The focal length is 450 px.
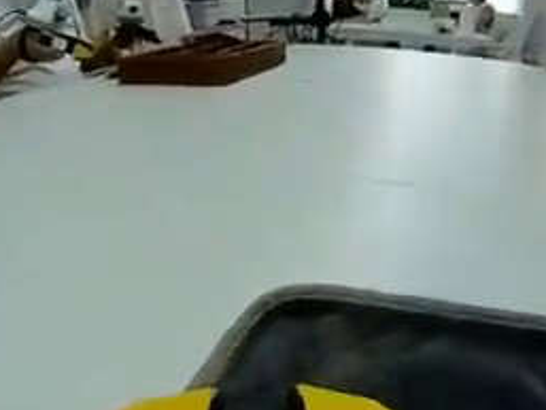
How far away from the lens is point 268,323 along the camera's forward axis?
197mm

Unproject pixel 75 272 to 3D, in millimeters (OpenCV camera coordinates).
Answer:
(-118, 41, 249)

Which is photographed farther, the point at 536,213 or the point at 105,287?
the point at 536,213

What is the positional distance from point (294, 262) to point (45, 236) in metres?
0.174

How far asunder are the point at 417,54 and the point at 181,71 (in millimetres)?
841

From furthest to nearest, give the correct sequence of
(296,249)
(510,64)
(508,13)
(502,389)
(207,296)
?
(508,13) > (510,64) > (296,249) > (207,296) > (502,389)

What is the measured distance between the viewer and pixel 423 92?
742 mm

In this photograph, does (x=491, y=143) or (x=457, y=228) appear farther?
(x=491, y=143)

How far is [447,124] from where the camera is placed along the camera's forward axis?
0.544 metres

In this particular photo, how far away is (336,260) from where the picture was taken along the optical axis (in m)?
0.264

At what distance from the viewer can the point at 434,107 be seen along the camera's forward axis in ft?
2.092

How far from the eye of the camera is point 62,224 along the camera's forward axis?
0.304 meters

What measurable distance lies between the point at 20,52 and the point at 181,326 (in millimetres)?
963

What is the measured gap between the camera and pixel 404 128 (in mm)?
524

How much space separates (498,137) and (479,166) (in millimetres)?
125

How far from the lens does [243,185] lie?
0.365 m

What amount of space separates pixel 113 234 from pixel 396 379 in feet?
0.682

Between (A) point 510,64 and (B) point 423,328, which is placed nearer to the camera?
(B) point 423,328

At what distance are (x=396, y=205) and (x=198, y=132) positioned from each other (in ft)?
0.868

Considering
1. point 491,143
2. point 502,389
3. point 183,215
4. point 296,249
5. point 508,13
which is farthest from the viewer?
point 508,13

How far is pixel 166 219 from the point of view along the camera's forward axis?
1.021ft

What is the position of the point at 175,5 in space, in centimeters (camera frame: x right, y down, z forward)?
(-43.7, -90.4, 186.3)

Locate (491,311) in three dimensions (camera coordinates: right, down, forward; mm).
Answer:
(104, 51, 191)
